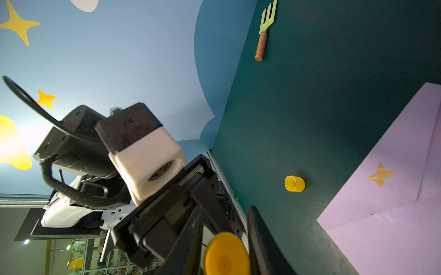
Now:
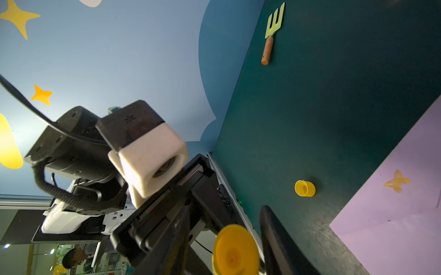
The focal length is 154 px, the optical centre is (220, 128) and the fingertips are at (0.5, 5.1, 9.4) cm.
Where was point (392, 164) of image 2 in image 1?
[375, 157]
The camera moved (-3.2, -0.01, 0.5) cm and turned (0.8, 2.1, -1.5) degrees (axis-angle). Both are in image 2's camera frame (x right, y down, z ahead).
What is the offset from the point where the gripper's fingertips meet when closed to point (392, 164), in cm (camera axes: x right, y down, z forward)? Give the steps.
Same point in image 1: (375, 157)
Lens distortion: small
Without the rotation = (375, 157) rotated by (-0.8, -2.1, 1.5) degrees = (364, 162)
Shift in x = 364 - 392 = -28 px
Pixels from centre = 364 - 220 = 144 px
Depth = (focal length * move right - pixels from centre * move ahead) / shift = (154 * (-3.2) - 144 * 0.5) / (-28) = (-492.8 - 72) / (-28) = -564.8 / (-28) = 20.2 cm
Right of the camera ≈ 22.5 cm
Down from the camera ≈ 4.4 cm
From the fingertips = (right, down, depth) - fingertips = (22.5, 4.4, 20.2) - (0.5, 5.1, 9.4) = (22.0, -0.7, 10.8) cm
If I closed now, would that point be between the fingertips? no
